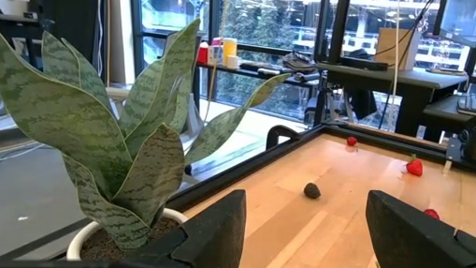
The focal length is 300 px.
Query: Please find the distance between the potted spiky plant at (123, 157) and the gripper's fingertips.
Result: Estimated at 132 mm.
